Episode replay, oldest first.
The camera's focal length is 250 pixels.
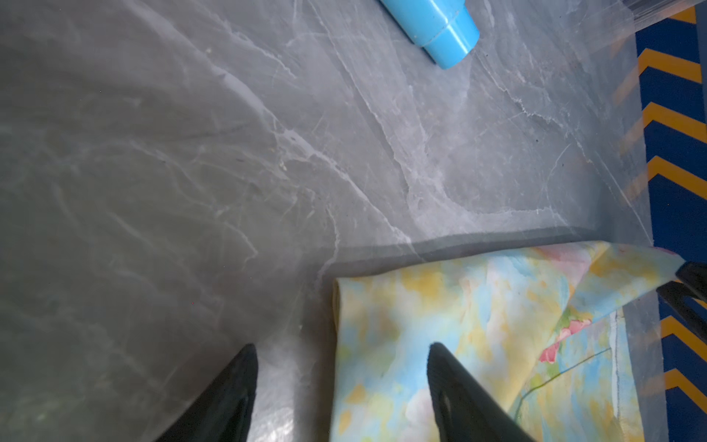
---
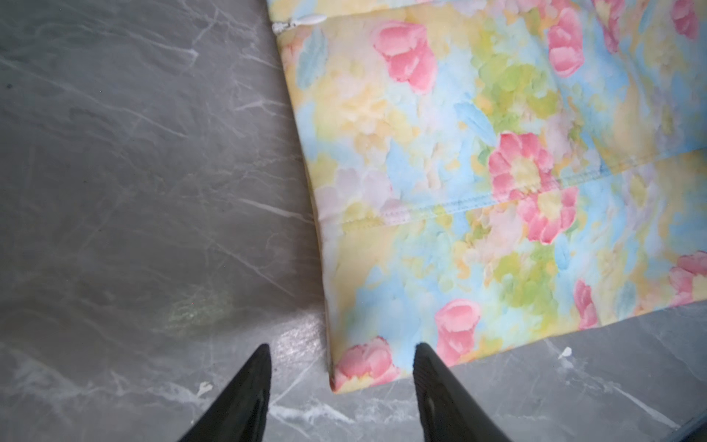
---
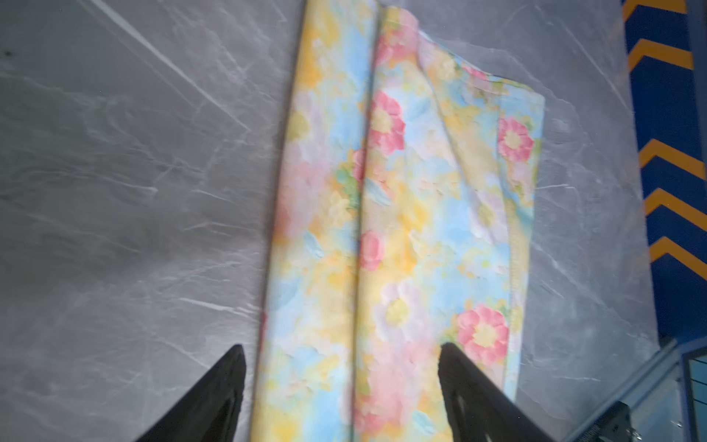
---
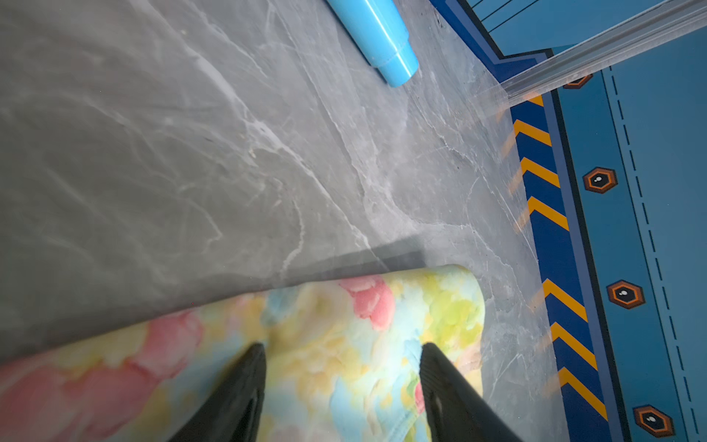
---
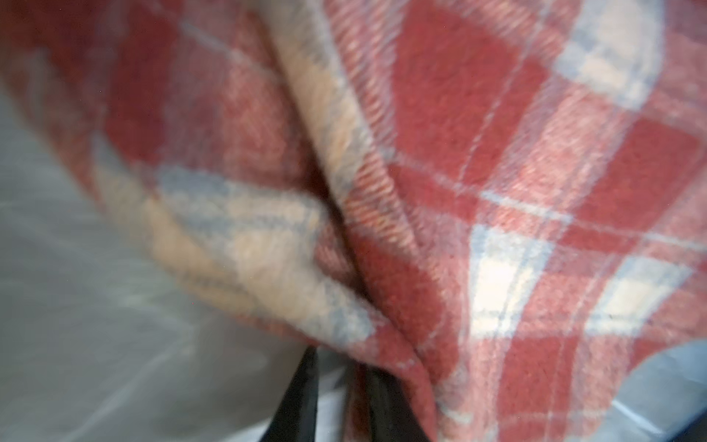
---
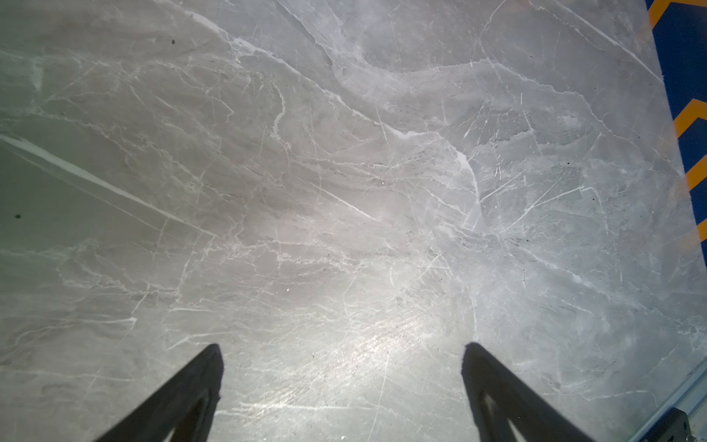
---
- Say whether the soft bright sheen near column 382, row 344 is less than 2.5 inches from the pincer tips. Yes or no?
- No.
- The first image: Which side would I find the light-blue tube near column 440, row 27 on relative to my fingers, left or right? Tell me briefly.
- Going by the photo, right.
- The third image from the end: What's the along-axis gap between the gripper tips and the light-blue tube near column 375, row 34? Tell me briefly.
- About 4.9 inches, forward only.
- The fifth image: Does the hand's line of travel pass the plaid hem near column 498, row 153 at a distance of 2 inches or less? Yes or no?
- No.
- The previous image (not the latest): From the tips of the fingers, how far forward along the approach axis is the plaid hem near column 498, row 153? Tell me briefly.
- About 0.7 inches, forward only.
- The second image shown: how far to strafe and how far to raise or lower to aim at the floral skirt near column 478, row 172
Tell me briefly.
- 2.8 inches right and 1.9 inches up, roughly.
